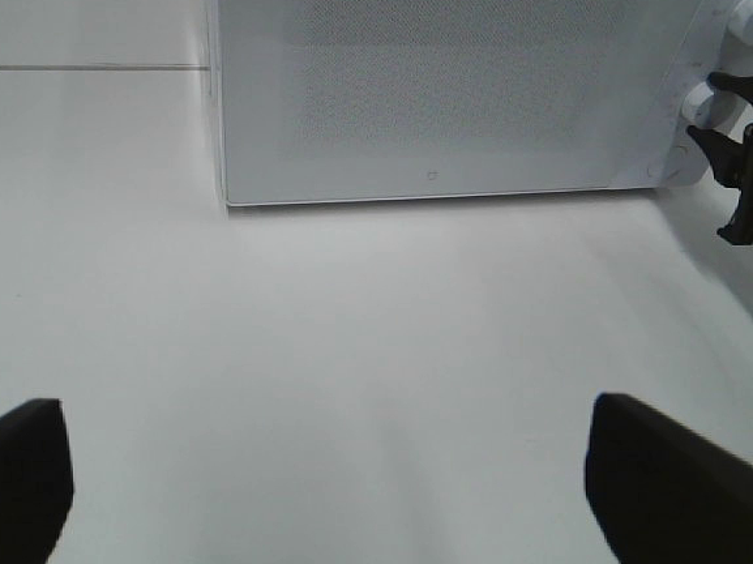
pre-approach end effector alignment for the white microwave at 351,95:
0.018 metres right, 0.030 metres up
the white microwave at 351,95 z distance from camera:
0.447 metres
